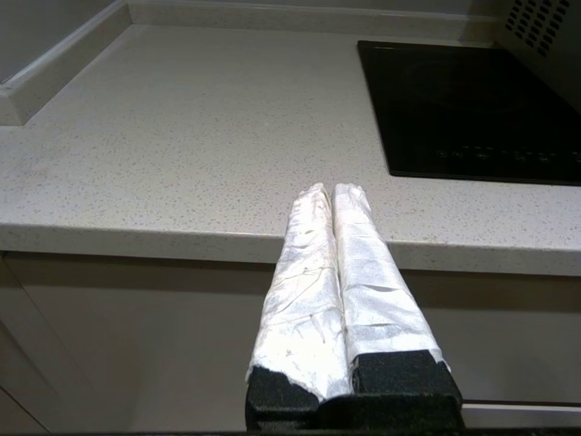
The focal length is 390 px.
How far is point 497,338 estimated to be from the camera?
48.1cm

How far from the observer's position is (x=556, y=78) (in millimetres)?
579

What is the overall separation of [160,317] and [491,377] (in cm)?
45.9

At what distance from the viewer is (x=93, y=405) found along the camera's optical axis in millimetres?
653

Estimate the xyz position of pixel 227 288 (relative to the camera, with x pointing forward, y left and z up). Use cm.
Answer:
(41.8, 6.7, -7.5)

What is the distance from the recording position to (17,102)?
1.547 feet

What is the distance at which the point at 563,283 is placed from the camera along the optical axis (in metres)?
0.407

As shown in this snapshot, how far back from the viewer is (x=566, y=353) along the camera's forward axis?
1.640 ft

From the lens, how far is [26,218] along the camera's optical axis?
1.210 feet

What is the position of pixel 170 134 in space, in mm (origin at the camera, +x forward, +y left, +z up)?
(479, 146, 102)

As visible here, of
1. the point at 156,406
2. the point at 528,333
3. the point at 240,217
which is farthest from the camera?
the point at 156,406

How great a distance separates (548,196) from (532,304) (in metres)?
0.120

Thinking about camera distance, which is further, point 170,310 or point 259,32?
point 259,32

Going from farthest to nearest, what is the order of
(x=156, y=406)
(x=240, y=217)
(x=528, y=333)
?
(x=156, y=406) > (x=528, y=333) > (x=240, y=217)

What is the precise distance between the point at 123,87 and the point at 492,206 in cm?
50.9

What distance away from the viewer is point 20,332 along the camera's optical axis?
0.504 m

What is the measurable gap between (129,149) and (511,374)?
581 mm

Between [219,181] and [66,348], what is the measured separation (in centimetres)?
33.2

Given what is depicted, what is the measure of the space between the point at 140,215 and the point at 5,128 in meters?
0.252

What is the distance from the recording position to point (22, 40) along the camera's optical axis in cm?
50.1

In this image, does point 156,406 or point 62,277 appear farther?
point 156,406

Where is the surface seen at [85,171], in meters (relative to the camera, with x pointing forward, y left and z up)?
(0.422, 0.221, 0.050)

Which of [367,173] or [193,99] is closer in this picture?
[367,173]
